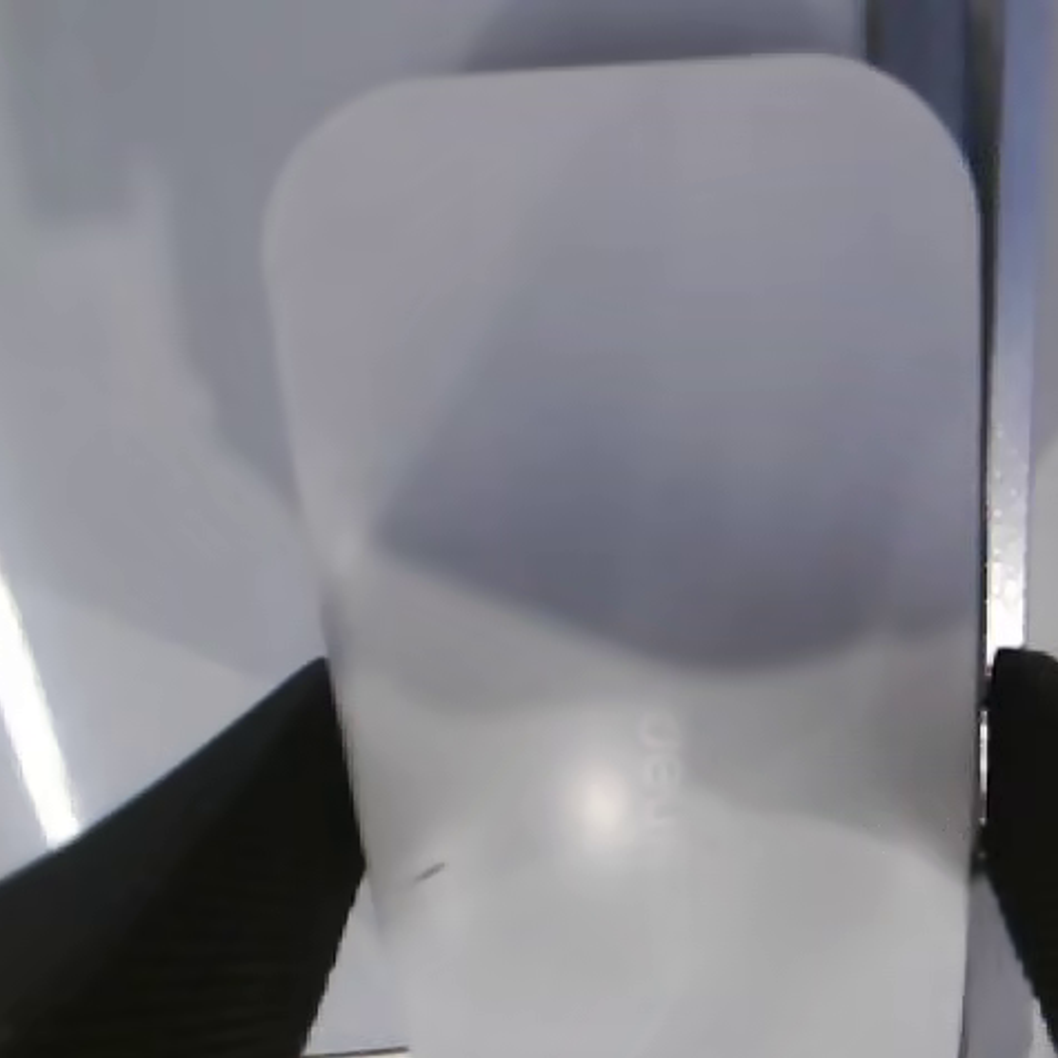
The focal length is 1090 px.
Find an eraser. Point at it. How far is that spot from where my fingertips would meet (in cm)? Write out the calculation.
Where the fingertips would meet: pixel (674, 721), depth: about 12.1 cm
Eraser: pixel (639, 559), depth: about 10.1 cm
Forward = object depth - fingertip depth = 10.1 - 12.1 = -2.0 cm
Right of the fingertips: about -0.3 cm
Down from the fingertips: about -1.9 cm
Total distance = sqrt(forward^2 + right^2 + down^2) = sqrt((-2.0)^2 + (-0.3)^2 + (-1.9)^2) = 2.8 cm
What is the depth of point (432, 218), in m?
0.092
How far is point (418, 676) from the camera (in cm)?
10.3
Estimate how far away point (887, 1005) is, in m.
0.120
